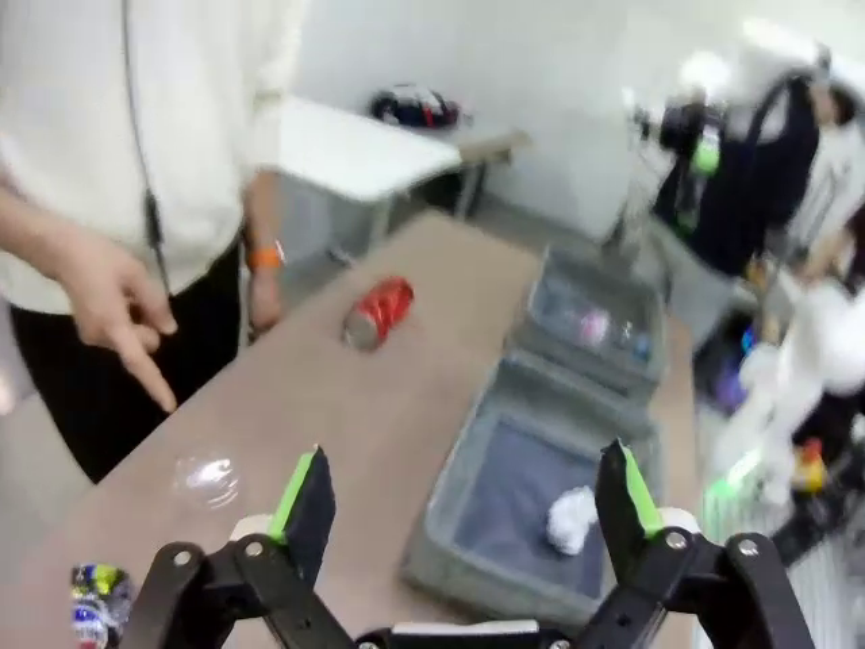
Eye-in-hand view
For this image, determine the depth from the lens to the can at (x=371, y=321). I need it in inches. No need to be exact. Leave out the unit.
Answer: 24
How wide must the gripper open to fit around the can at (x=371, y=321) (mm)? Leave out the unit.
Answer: 56
